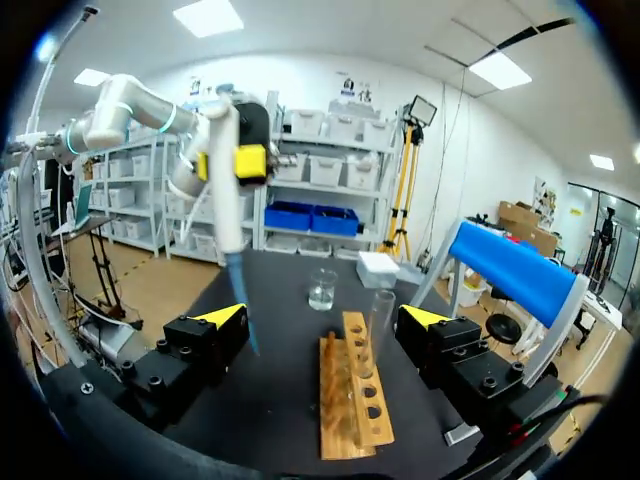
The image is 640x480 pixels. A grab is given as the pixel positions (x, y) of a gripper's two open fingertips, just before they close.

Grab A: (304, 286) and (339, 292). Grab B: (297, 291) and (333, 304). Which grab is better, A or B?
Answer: A

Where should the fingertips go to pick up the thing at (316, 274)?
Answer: [[305, 283], [340, 288]]

